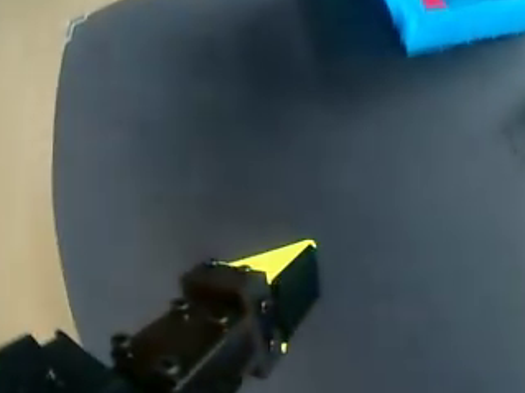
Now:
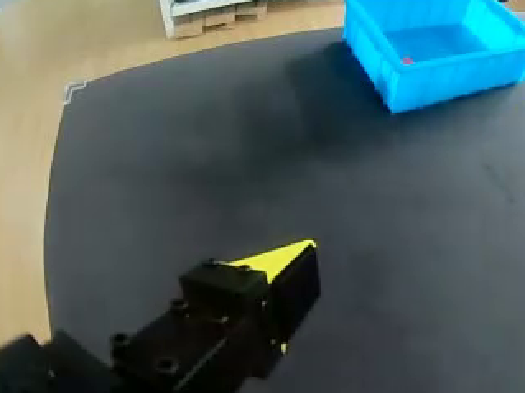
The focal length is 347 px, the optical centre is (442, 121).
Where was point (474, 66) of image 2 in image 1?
[505, 13]
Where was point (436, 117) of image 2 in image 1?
[460, 66]
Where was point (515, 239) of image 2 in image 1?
[519, 214]
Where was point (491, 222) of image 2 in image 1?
[498, 194]
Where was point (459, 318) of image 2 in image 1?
[451, 289]
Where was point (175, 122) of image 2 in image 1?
[179, 62]
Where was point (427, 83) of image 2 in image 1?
[453, 32]
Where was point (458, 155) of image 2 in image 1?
[476, 114]
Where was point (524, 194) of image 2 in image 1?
out of view
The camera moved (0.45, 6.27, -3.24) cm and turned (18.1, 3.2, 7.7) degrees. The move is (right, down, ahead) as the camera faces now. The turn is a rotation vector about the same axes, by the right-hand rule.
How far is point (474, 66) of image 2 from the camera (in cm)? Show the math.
Match in image 1: (505, 13)
Lens distortion: small
Corrected for the turn = (505, 13) rotated by (-18.1, -3.2, -7.7) degrees = (476, 120)
Shift in y = 120 - 66 = 54 px
Pixels from centre = 120 - 121 = -1 px
Depth = (focal length * move down - pixels from centre * move ahead) / shift = (347 * 6.27 - (-1) * (-3.24)) / 54 = (2175.69 - 3.24) / 54 = 2172.45 / 54 = 40.2 cm
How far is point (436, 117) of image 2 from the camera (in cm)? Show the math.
Match in image 1: (460, 66)
Lens distortion: small
Corrected for the turn = (460, 66) rotated by (-18.1, -3.2, -7.7) degrees = (440, 176)
Shift in y = 176 - 117 = 59 px
Pixels from centre = 176 - 121 = 55 px
Depth = (focal length * move down - pixels from centre * move ahead) / shift = (347 * 6.27 - 55 * (-3.24)) / 59 = (2175.69 - (-178.2)) / 59 = 2353.89 / 59 = 39.9 cm
